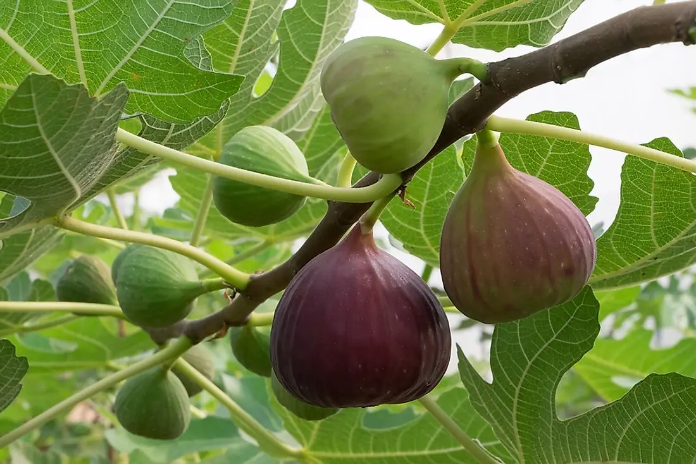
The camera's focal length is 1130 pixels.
Q: need width of the fig at pixel (359, 329)
Reply in plain English.
A: Something like 0.053m.
Q: Calculate the distance from the green stalk at pixel (264, 179) to the fig at pixel (359, 329). Reply in plain English.
A: 0.053m
Q: At what distance from the camera does the green stalk at pixel (264, 179) appear? Reply in plain English.
A: It's roughly 0.339m from the lens.
Q: how far away is the fig at pixel (359, 329) from the camera in this shot
Reply in plain English.
A: Estimated at 0.333m.
Q: What's the span of the green stalk at pixel (264, 179) along its longest direction? Reply in plain English.
A: Roughly 0.084m at its longest.
